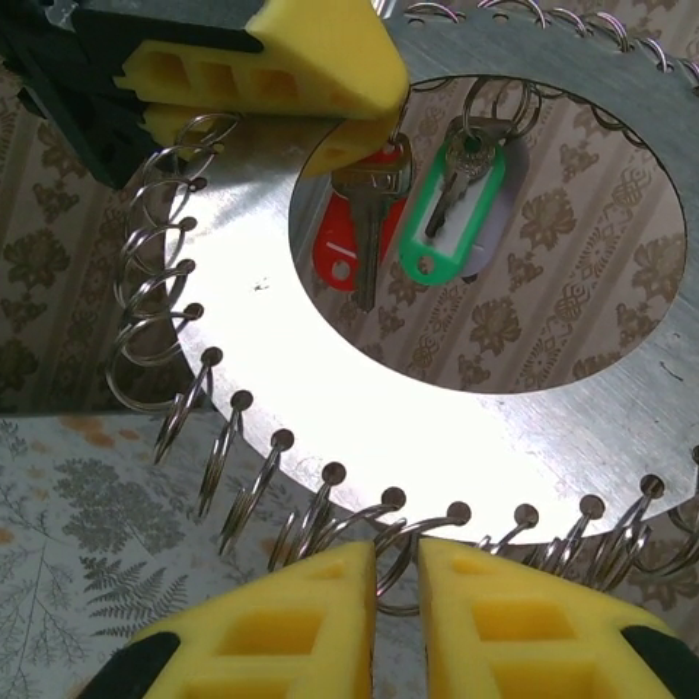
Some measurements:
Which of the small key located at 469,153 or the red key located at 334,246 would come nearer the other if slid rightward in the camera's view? The red key
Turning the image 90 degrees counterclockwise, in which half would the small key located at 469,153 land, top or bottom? Top
